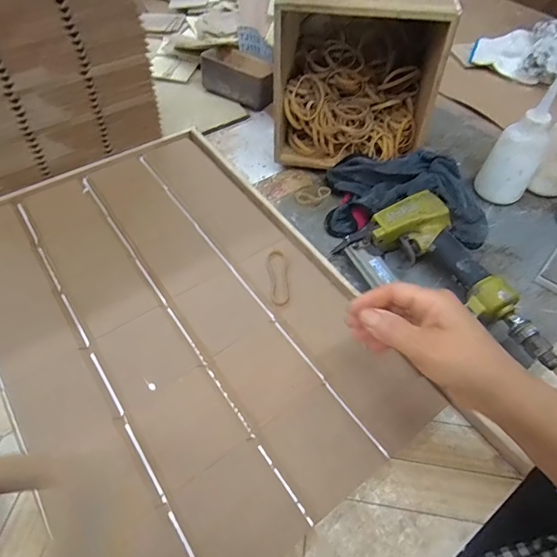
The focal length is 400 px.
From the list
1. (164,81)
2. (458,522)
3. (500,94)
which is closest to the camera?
(458,522)

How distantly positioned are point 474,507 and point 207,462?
22.7 centimetres

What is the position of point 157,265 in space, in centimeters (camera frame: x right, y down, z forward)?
(-14.4, -1.6, 47.1)

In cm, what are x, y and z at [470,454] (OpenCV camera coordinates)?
(17.4, 15.9, 35.7)

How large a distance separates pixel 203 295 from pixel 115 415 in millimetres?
153

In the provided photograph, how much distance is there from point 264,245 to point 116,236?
0.615 feet

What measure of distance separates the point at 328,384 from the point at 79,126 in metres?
0.456

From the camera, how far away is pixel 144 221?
0.514 metres

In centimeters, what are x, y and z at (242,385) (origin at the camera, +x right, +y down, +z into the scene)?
(-3.5, 10.5, 38.6)

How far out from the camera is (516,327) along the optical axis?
1.272 ft

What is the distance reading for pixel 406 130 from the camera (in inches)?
21.34

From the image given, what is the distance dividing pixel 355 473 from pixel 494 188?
1.351ft

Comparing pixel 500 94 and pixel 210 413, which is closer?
pixel 210 413

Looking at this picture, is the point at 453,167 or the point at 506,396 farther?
the point at 453,167

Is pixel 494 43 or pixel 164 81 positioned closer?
pixel 164 81

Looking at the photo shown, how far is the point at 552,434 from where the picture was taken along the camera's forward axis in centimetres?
26.5

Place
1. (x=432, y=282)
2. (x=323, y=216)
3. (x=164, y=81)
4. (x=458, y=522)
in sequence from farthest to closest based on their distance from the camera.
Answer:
(x=164, y=81), (x=323, y=216), (x=432, y=282), (x=458, y=522)

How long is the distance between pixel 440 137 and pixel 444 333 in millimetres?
465

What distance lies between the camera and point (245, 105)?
0.678m

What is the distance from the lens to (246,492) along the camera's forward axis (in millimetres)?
332

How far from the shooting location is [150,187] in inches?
21.69

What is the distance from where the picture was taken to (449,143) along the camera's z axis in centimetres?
62.9

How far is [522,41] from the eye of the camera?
765mm
